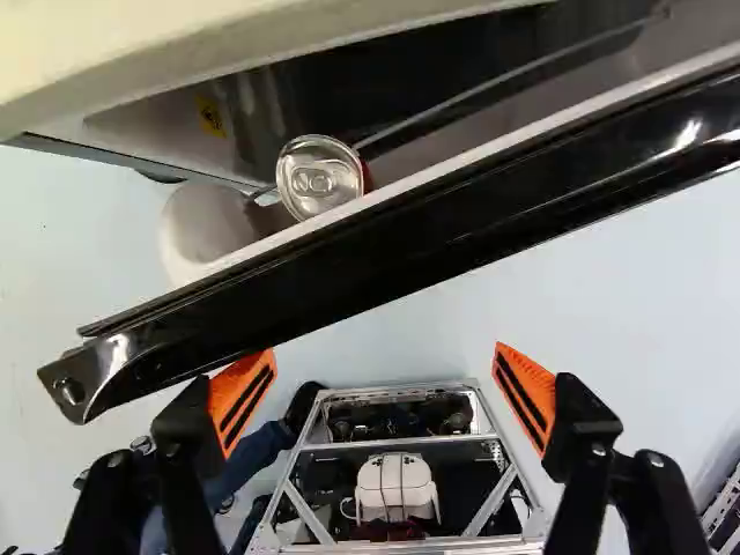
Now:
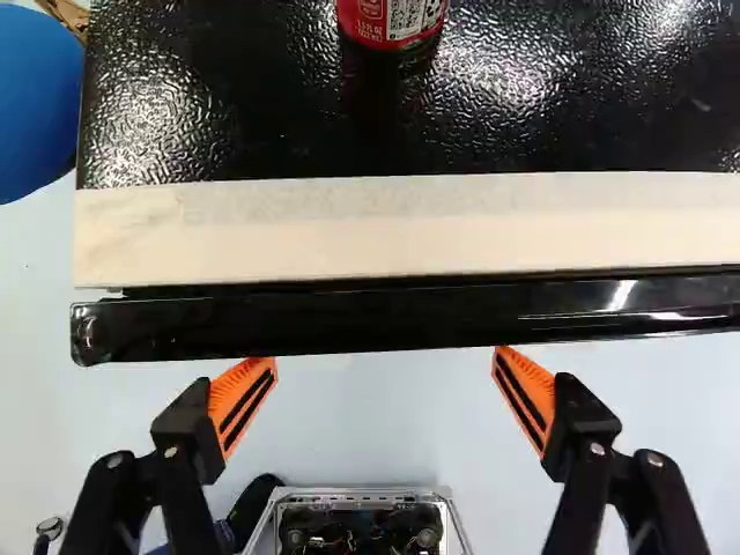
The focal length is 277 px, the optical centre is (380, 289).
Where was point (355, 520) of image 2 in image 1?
[392, 410]
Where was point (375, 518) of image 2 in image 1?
[410, 408]
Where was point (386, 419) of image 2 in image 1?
[411, 324]
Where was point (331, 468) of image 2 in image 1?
[366, 372]
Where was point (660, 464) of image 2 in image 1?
on the gripper
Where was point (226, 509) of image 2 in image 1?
[282, 411]
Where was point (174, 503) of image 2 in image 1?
on the gripper
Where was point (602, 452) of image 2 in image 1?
on the gripper
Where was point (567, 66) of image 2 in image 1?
out of view
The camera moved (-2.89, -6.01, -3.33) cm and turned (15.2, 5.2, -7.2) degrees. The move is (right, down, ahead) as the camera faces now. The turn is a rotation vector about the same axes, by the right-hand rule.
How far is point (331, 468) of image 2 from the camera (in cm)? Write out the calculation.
In image 1: (366, 372)
Lens distortion: small
Corrected for the turn = (366, 372) rotated by (-15.2, -5.2, 7.2) degrees = (320, 458)
Disparity in x = 320 - 331 = -11 px
Pixels from centre = 320 - 380 = -60 px
Depth = (focal length * move right - pixels from centre * move ahead) / disparity = (277 * (-2.89) - (-60) * (-3.33)) / (-11) = (-800.53 - 199.8) / (-11) = -1000.33 / (-11) = 90.9 cm
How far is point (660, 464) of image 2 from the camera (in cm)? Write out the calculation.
In image 1: it moves with the camera, so can't triangulate
Depth by eye ~ 9.5 cm
